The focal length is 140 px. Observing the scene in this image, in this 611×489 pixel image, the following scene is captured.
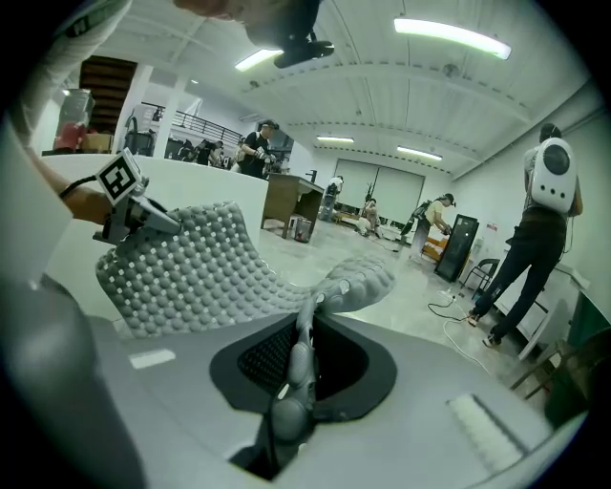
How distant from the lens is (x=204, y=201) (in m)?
0.476

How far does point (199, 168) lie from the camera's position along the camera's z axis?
0.410 metres

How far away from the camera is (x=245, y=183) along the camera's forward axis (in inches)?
24.16

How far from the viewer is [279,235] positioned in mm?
1440

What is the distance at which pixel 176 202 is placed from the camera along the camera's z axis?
1.257 feet

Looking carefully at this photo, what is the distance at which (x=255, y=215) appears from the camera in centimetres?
73.7

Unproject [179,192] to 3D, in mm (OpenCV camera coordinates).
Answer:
(-437, -172, 380)

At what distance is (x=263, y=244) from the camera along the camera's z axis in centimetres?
108.4

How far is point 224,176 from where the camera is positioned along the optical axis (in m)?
0.510

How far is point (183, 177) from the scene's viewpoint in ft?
1.232
